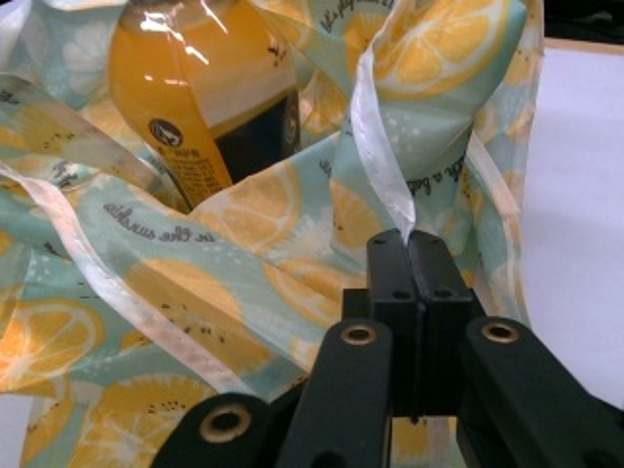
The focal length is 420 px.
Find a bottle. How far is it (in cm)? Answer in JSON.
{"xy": [201, 67], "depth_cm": 12.0}
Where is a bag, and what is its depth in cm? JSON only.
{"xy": [137, 307], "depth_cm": 11.2}
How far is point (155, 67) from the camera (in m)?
0.119
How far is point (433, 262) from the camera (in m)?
0.093
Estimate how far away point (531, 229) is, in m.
0.247
